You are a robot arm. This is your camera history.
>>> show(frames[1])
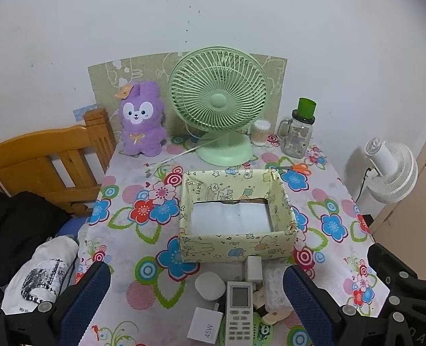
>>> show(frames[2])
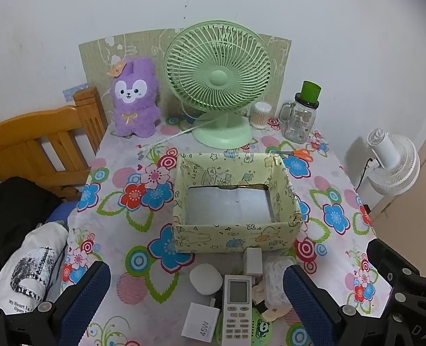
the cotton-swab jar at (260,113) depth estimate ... 59 cm
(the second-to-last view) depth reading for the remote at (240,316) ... 27 cm
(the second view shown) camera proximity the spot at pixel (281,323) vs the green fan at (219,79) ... the spot at pixel (281,323)
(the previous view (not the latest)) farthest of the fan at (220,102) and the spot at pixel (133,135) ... the spot at pixel (133,135)
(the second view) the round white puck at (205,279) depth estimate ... 30 cm
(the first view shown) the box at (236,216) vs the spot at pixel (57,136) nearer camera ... the box at (236,216)
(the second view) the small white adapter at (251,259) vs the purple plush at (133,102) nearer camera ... the small white adapter
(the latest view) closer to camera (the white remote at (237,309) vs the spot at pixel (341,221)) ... the white remote at (237,309)
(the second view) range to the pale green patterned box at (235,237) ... 30 cm
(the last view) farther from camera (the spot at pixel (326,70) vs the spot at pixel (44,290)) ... the spot at pixel (326,70)
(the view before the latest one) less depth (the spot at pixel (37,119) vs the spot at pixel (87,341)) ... the spot at pixel (87,341)
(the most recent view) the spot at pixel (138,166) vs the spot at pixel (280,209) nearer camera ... the spot at pixel (280,209)
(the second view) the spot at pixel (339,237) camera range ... 38 cm
